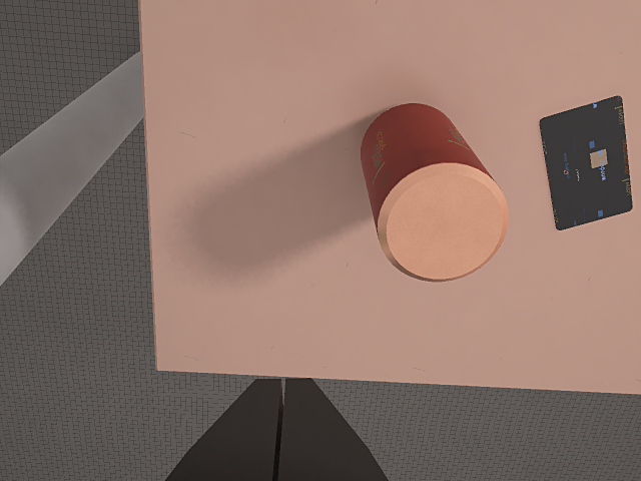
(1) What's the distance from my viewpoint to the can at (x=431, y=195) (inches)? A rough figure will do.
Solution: Approx. 12 inches.
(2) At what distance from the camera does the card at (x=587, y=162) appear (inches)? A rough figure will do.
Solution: Approx. 17 inches.
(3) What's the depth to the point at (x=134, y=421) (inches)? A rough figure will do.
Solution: Approx. 66 inches.
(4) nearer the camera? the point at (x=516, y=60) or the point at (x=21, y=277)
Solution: The point at (x=516, y=60).
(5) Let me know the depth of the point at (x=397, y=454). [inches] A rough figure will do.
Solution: Approx. 69 inches.
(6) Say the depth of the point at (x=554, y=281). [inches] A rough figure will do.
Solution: Approx. 19 inches.
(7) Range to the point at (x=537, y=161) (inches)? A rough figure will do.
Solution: Approx. 17 inches.
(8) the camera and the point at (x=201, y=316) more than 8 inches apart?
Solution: Yes.
